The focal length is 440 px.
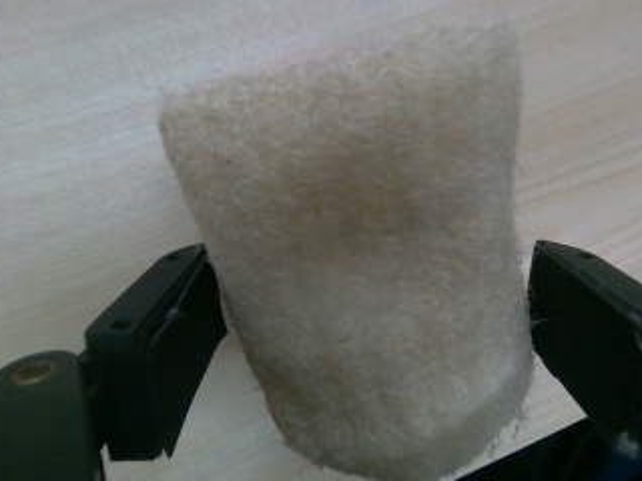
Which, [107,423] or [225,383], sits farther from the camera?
[225,383]

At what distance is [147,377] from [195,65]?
0.274ft

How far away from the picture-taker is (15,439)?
0.168ft

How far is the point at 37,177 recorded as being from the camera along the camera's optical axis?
11.4 cm

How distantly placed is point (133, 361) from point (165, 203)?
0.065 m

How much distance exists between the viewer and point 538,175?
136mm

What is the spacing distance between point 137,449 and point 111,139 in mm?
80

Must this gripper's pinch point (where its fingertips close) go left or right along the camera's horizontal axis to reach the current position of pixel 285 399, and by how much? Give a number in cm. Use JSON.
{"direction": "left", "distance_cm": 1.8}

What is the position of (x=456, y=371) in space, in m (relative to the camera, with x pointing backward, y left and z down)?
(-0.067, -0.021, 0.020)

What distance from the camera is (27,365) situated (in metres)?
0.064

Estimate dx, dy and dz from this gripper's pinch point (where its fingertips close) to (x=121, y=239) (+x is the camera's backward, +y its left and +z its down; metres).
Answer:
(-0.007, 0.067, -0.008)

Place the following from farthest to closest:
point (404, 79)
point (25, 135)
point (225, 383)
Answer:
point (225, 383), point (25, 135), point (404, 79)

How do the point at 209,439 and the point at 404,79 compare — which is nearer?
the point at 404,79

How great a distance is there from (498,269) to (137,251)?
9.7 centimetres

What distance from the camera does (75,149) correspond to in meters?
0.115

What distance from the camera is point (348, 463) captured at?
73mm

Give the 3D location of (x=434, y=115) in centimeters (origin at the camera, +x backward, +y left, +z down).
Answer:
(-5.2, -1.4, -1.5)

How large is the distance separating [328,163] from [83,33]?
9.2cm

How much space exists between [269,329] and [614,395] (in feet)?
0.189

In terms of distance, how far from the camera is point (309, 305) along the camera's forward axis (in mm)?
64

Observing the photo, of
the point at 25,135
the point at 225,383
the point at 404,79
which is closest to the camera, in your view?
the point at 404,79

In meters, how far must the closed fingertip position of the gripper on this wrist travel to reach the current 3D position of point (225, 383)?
0.059

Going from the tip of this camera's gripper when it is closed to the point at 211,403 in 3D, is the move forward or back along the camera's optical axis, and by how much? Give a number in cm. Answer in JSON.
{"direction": "forward", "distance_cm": 2.1}

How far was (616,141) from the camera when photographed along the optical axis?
13.8 cm

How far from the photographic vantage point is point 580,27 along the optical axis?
129 millimetres

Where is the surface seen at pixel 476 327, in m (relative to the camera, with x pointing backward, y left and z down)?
(-0.065, -0.024, 0.013)

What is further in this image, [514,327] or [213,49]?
[213,49]
